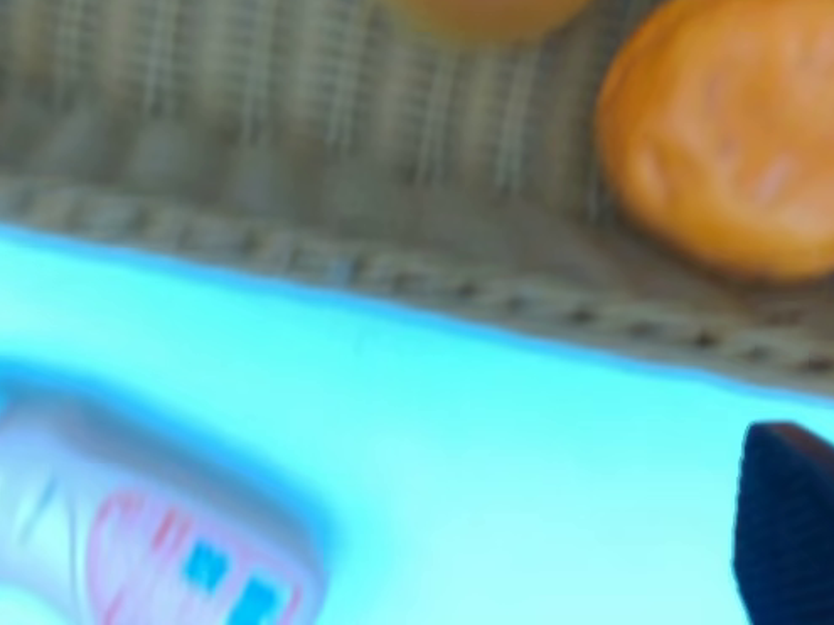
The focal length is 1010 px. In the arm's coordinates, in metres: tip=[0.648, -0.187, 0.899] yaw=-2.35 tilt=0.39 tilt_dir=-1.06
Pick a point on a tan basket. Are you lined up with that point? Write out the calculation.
Tan basket: pixel (105, 27)
Spot straight below the gripper: (270, 321)
Gap right in the image ≈ -0.045 m
Gap up in the image ≈ 0.084 m
Image right, in the arm's axes = (cos(yaw), sin(yaw)) = (cos(-2.35), sin(-2.35)) = (-0.703, -0.711)
Image up, in the arm's axes = (-sin(yaw), cos(yaw)) = (0.711, -0.703)
Move = gap right * image right + gap up * image up = -0.045 * (-0.703, -0.711) + 0.084 * (0.711, -0.703) = (0.091, -0.027) m
Goal = tip + move = (0.648, -0.187) + (0.091, -0.027) = (0.739, -0.214) m
Distance to move = sqrt(0.091^2 + (-0.027)^2) = 0.095 m
Lined up (within 0.02 m)? 0.095 >= 0.02, so no
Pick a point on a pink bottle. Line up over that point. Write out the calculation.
Pink bottle: pixel (112, 528)
Spot straight below the gripper: (270, 321)
Gap right in the image ≈ -0.043 m
Gap up in the image ≈ -0.048 m
Image right, in the arm's axes = (cos(yaw), sin(yaw)) = (cos(-2.35), sin(-2.35)) = (-0.703, -0.711)
Image up, in the arm's axes = (-sin(yaw), cos(yaw)) = (0.711, -0.703)
Move = gap right * image right + gap up * image up = -0.043 * (-0.703, -0.711) + (-0.048) * (0.711, -0.703) = (-0.004, 0.064) m
Goal = tip + move = (0.648, -0.187) + (-0.004, 0.064) = (0.644, -0.123) m
Distance to move = sqrt((-0.004)^2 + 0.064^2) = 0.064 m
Lined up to begin with (within 0.02 m)? 0.064 >= 0.02, so no
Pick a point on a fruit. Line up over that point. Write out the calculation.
Fruit: pixel (730, 110)
Spot straight below the gripper: (270, 321)
Gap right in the image ≈ 0.104 m
Gap up in the image ≈ 0.056 m
Image right, in the arm's axes = (cos(yaw), sin(yaw)) = (cos(-2.35), sin(-2.35)) = (-0.703, -0.711)
Image up, in the arm's axes = (-sin(yaw), cos(yaw)) = (0.711, -0.703)
Move = gap right * image right + gap up * image up = 0.104 * (-0.703, -0.711) + 0.056 * (0.711, -0.703) = (-0.033, -0.113) m
Goal = tip + move = (0.648, -0.187) + (-0.033, -0.113) = (0.615, -0.300) m
Distance to move = sqrt((-0.033)^2 + (-0.113)^2) = 0.118 m
Lined up to begin with (within 0.02 m)? 0.118 >= 0.02, so no
